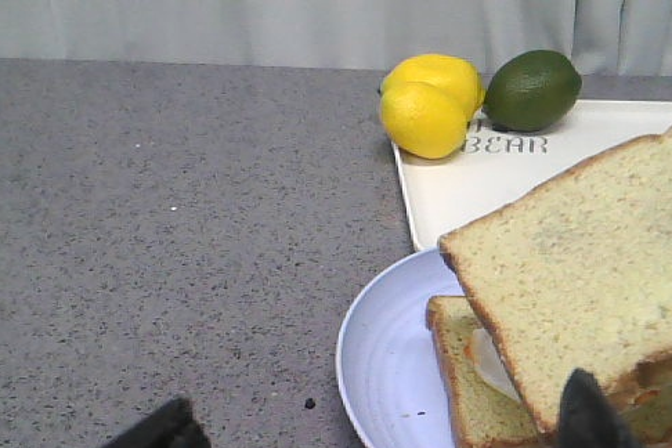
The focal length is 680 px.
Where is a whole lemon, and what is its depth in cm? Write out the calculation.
Location: (425, 120)
Edges: (380, 98), (463, 139)
Size in pixels = √((463 − 380)² + (139 − 98)²) = 93 px
Actual size ≈ 7.5 cm
Distance = focal length × actual size ÷ size in pixels = 680 × 7.5 ÷ 93 = 54.8 cm
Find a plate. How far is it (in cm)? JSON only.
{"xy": [390, 383], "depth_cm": 36.5}
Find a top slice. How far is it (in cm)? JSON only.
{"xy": [631, 273], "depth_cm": 27.1}
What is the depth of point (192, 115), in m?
0.612
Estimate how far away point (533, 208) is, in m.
0.306
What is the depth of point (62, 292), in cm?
41.4
